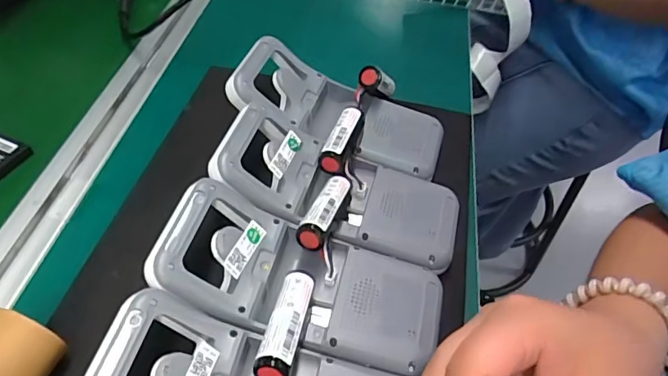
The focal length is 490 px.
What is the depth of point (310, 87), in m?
0.37
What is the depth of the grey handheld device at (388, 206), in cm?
34.2
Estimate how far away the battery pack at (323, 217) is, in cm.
31.9
